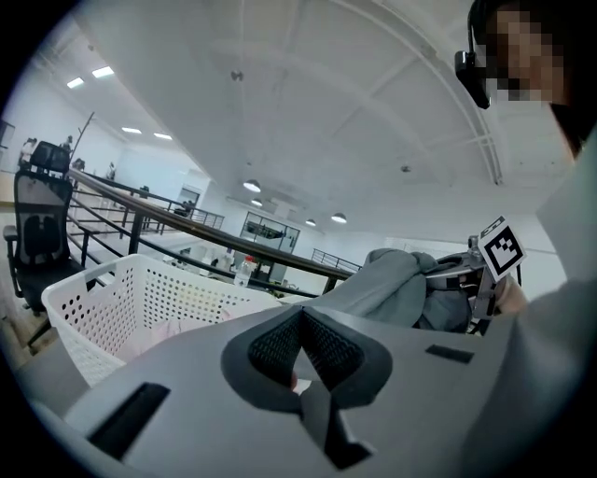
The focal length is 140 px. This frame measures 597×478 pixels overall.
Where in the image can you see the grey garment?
(382, 285)

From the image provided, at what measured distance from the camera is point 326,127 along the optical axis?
2.631 meters

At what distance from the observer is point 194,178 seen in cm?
430.4

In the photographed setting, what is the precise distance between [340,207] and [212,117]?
540.9 cm

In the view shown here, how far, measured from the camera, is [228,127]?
9.301 ft

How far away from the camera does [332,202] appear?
5707 mm

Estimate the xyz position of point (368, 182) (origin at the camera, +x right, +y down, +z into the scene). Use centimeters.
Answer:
(206.7, -164.4, 387.8)

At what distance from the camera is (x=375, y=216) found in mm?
4759

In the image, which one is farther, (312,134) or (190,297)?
(312,134)

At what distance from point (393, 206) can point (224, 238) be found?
4872 millimetres

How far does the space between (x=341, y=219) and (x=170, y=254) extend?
4675mm

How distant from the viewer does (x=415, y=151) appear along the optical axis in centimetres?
224.9

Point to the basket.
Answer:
(122, 300)

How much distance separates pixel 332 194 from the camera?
518.3 centimetres

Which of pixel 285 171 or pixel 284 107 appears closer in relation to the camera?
pixel 284 107

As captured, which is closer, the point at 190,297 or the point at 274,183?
the point at 190,297

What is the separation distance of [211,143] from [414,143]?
4669 millimetres

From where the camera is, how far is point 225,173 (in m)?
4.583

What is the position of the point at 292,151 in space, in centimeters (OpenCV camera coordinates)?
(-23.2, -242.0, 365.3)
